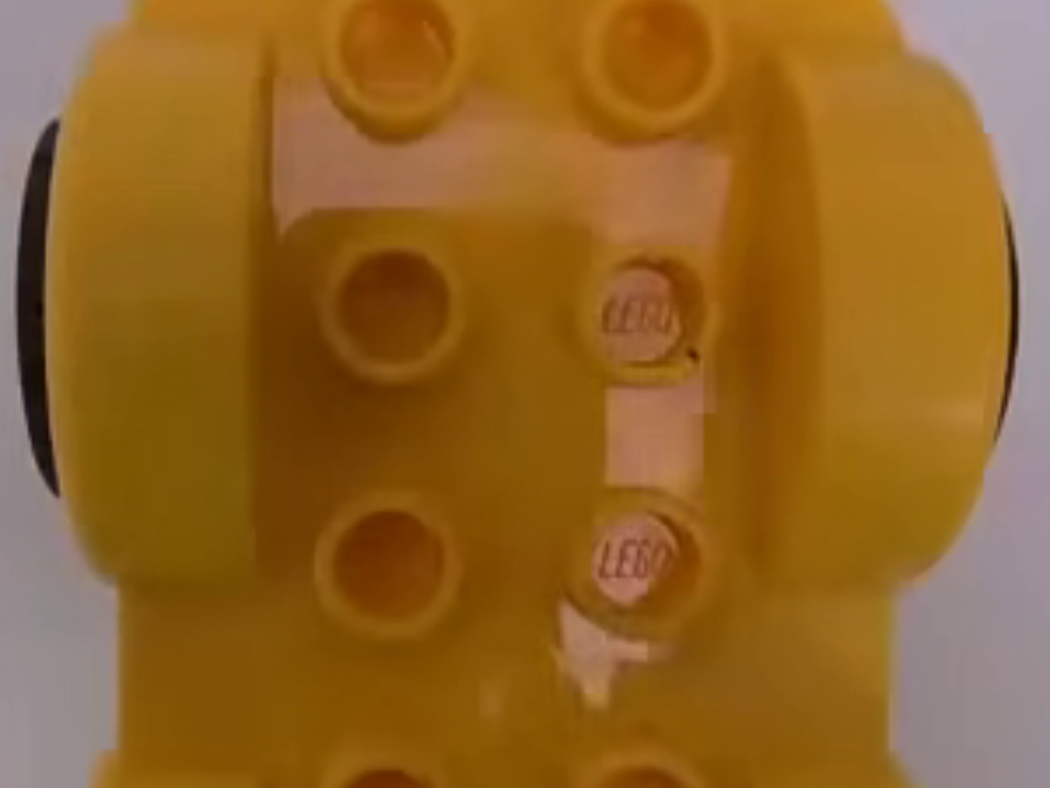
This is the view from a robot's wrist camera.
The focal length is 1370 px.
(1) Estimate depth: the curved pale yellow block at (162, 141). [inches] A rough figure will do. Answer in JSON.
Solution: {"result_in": 3}
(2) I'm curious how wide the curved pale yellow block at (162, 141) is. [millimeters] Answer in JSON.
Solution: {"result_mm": 12}
